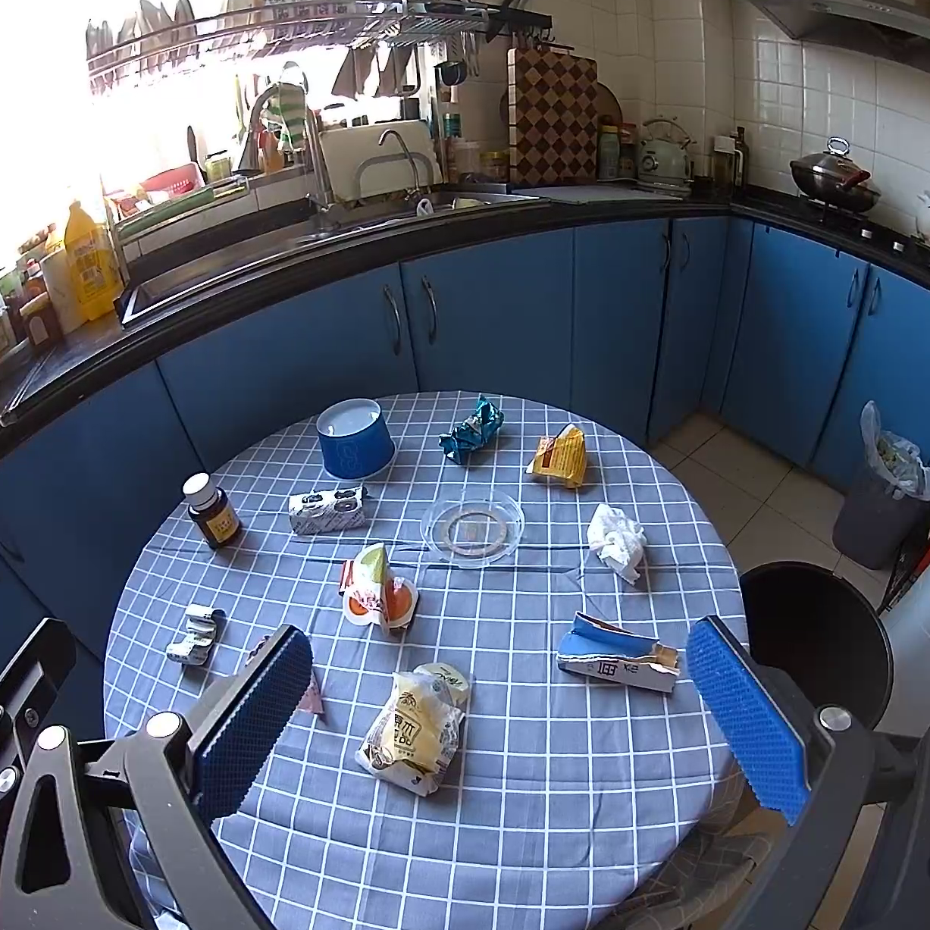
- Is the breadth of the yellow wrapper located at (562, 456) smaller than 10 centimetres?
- yes
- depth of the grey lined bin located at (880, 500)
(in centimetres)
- I'd estimate 91.5 centimetres.
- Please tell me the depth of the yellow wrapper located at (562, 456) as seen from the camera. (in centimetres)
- The camera is 44.2 centimetres from the yellow wrapper located at (562, 456).
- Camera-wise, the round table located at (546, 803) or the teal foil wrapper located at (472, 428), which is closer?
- The closer one is the round table.
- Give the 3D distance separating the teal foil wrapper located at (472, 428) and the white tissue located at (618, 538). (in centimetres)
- ~20.5 centimetres
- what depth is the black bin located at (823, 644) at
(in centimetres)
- Somewhere near 44.5 centimetres.
